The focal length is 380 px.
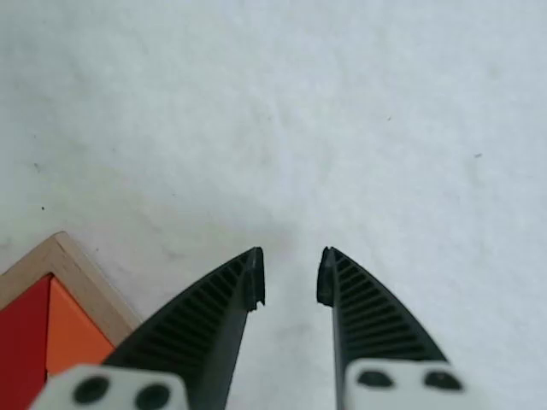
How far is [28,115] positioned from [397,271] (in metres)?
0.141

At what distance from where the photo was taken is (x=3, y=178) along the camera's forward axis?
0.444 ft

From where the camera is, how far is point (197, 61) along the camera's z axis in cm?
13.0

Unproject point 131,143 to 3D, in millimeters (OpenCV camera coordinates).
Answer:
(-53, -22, 134)

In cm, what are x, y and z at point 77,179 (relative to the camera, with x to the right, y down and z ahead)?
(-7.3, -0.9, 13.6)

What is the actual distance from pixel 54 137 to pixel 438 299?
150mm

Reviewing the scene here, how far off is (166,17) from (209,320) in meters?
0.099

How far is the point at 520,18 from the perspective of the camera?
12.9 centimetres

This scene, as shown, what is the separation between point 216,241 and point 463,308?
0.317 feet

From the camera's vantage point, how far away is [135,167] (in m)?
0.136

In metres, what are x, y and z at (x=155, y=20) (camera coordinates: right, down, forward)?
(-0.043, -0.061, 0.128)

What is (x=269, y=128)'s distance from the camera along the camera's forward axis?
0.134 metres

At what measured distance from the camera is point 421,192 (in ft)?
0.456

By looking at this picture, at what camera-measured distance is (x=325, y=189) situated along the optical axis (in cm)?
13.8

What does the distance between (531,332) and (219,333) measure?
0.419 feet

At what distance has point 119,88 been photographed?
131mm

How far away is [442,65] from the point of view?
0.132m

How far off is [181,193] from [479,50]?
0.373 ft
